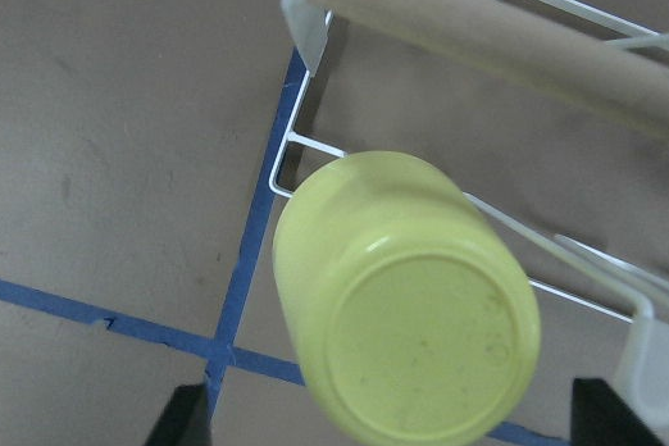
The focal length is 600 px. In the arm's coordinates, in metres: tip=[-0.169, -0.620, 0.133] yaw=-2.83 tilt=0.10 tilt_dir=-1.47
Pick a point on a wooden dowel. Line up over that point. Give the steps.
Wooden dowel: at (506, 16)
Where the gripper would land: (386, 395)
Offset right in the picture ≈ 0.020 m
Offset up in the picture ≈ 0.088 m
Picture right, in the arm's axes = (cos(yaw), sin(yaw)) = (cos(-2.83), sin(-2.83)) = (-0.952, -0.307)
Picture up, in the arm's axes = (-sin(yaw), cos(yaw)) = (0.307, -0.952)
Move = offset right × picture right + offset up × picture up = 0.020 × (-0.952, -0.307) + 0.088 × (0.307, -0.952) = (0.008, -0.090) m
Goal = tip + move = (-0.169, -0.620) + (0.008, -0.090) = (-0.161, -0.710) m
Length of the move = √(0.008² + (-0.090)²) = 0.090 m
Lined up already (within 0.02 m)? 0.090 ≥ 0.02, so no
